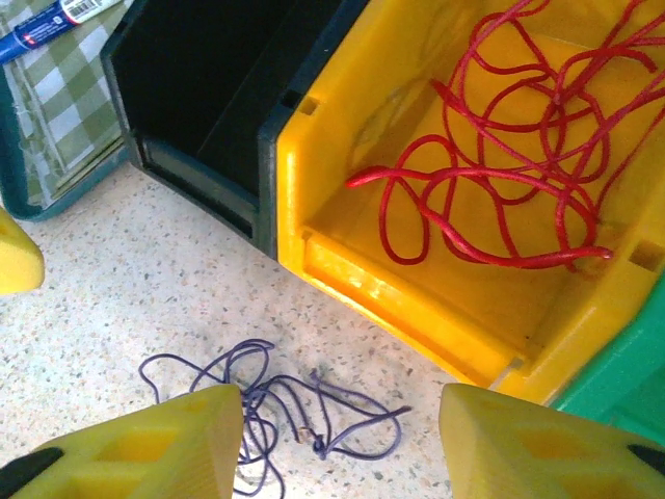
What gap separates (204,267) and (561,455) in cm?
20.9

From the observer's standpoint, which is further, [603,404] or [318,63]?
[318,63]

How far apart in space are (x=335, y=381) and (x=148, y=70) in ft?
0.61

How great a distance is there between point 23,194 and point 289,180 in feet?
0.83

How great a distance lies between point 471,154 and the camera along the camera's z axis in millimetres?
200

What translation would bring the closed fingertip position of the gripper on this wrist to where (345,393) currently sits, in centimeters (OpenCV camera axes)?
(0.4, 3.3, 10.3)

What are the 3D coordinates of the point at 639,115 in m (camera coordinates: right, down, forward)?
(0.136, -0.061, 0.179)

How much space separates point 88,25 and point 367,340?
0.33 meters

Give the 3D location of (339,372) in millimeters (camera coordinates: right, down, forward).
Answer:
(3, 58, 200)

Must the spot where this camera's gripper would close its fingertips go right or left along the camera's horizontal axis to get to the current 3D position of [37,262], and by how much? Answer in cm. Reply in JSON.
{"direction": "left", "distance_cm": 9.9}

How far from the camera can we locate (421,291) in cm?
15.3

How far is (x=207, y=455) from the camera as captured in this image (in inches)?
2.82

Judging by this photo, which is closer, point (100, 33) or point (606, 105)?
point (606, 105)

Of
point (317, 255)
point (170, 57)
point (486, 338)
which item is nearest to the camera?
point (486, 338)

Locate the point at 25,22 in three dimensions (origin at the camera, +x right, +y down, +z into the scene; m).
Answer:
(-0.247, -0.185, 0.323)

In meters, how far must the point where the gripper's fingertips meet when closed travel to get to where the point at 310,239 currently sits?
0.09

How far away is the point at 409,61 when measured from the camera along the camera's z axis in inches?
6.83

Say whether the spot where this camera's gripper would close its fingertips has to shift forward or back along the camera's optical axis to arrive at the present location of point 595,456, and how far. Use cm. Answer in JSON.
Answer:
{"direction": "back", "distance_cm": 3.2}

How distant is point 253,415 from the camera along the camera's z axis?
0.21 m

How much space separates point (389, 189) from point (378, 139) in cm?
2.9

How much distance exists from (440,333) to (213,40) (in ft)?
0.67

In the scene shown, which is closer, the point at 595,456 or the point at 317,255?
the point at 595,456

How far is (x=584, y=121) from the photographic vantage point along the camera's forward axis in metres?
0.19

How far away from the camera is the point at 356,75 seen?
0.15 meters

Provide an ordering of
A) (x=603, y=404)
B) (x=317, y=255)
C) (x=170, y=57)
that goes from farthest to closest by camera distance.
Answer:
(x=170, y=57)
(x=317, y=255)
(x=603, y=404)

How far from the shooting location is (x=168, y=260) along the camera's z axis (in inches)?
9.88

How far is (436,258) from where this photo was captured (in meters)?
0.19
